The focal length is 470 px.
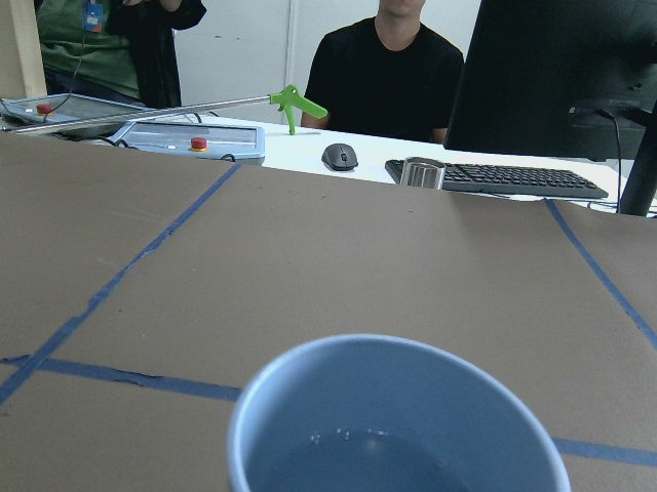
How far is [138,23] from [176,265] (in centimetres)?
143.7

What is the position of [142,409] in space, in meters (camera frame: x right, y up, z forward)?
(-0.097, -0.085, 0.245)

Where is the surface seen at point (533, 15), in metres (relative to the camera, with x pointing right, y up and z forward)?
(0.254, 0.286, 0.590)

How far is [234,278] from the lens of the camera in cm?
37.2

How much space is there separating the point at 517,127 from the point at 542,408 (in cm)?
48.8

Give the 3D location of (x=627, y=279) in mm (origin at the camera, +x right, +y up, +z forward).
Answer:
(276, -32, 439)

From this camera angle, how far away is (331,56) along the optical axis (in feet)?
4.644

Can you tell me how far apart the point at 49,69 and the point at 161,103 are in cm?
33.5

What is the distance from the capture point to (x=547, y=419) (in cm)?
26.7

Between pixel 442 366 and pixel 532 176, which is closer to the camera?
pixel 442 366

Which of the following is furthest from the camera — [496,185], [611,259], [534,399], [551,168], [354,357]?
[551,168]

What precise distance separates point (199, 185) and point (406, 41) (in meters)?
1.070

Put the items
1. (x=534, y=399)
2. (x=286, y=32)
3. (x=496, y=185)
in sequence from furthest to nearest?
(x=286, y=32), (x=496, y=185), (x=534, y=399)

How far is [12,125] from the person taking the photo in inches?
40.24

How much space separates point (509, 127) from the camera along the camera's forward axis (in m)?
0.663

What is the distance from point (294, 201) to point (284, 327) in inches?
9.24

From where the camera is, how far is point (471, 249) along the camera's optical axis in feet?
1.520

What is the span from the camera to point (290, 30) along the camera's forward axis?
2346mm

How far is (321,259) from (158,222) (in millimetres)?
162

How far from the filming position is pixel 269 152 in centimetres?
105.2

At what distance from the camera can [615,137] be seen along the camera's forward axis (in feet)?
2.308

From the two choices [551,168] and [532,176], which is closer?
[532,176]

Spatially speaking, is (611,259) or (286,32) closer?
(611,259)
